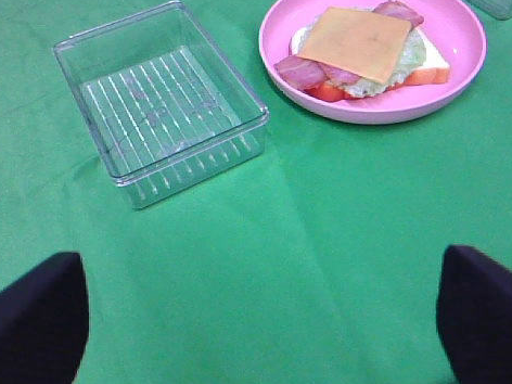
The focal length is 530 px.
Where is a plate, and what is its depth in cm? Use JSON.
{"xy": [451, 25], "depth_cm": 53.4}
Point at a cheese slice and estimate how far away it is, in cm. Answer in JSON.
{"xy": [360, 41], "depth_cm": 50.0}
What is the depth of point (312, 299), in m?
0.376
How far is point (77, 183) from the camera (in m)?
0.456
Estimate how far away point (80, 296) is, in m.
0.116
